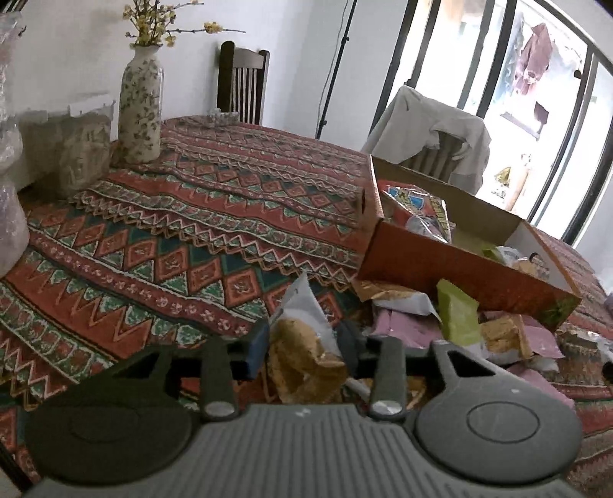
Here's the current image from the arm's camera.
1. Tell me how far into the scene the point at (364, 305) sits, measured from the camera. No need to be exact. Write numbers in words.
ten inches
2. Okay, the point at (185, 389) versus the point at (222, 123): which one's closer to the camera?
the point at (185, 389)
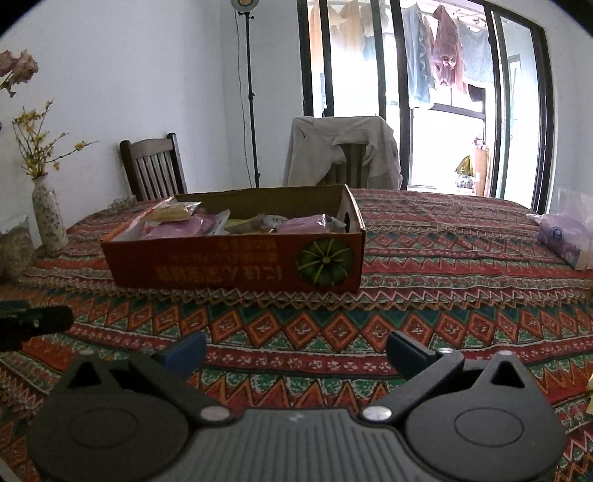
3. Tell me how far into the scene the point at (483, 406) sits, measured from the camera. No need to be exact. Write numbers in words.
two inches
4. Okay, the point at (295, 239) versus the point at (92, 283): which one's closer to the camera?
the point at (295, 239)
